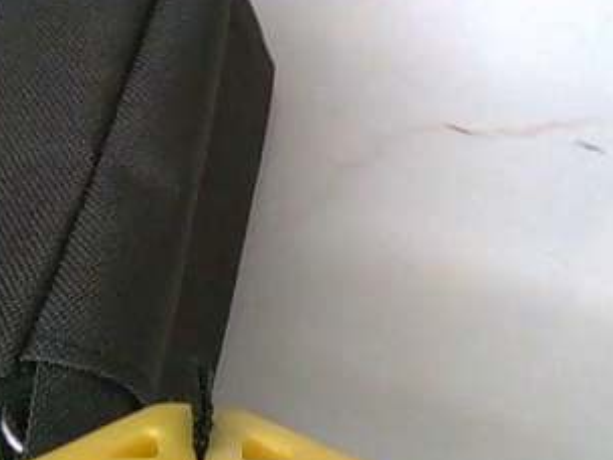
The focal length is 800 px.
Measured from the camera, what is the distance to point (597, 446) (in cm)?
22.0

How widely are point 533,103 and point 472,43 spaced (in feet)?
0.12

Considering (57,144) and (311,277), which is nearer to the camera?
(57,144)

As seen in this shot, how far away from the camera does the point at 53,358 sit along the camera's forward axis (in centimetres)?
12.1

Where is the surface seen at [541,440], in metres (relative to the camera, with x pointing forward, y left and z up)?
(0.221, -0.060, -0.054)

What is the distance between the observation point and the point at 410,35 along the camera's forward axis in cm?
31.0

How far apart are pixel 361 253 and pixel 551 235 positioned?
0.06m

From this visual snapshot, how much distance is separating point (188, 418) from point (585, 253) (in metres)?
0.19

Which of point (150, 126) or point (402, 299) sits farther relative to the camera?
point (402, 299)

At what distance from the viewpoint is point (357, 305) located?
0.24m

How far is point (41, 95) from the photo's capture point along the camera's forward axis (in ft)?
0.49

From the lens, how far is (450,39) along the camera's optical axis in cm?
30.7

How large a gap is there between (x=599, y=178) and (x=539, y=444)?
9.3 cm

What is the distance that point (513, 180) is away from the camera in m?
0.27

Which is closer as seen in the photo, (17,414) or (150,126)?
(17,414)

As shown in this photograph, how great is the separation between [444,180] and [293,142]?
53 millimetres

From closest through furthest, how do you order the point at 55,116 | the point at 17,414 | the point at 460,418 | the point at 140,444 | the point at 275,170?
the point at 140,444 < the point at 17,414 < the point at 55,116 < the point at 460,418 < the point at 275,170

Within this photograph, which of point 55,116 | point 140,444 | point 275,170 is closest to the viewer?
point 140,444

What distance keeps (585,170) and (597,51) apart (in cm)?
5.7

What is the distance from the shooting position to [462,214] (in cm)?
26.2

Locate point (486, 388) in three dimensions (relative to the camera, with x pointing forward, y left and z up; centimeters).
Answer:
(22.9, -4.8, -4.3)

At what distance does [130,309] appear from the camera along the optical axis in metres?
0.13

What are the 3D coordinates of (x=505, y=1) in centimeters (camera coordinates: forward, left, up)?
(31.8, -7.7, 9.0)
